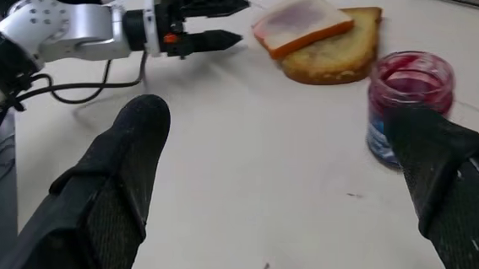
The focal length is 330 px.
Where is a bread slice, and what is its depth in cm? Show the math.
Position in the image: (303, 20)
Opposite edges: (257, 40), (334, 8)
Size in pixels = √((334 - 257)² + (40 - 8)²) = 83 px
Actual size ≈ 10.5 cm
Depth = focal length × actual size / size in pixels = 330 × 10.5 / 83 = 41.7 cm
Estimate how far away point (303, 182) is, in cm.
26.9
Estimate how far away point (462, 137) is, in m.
0.074
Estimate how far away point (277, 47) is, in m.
0.382
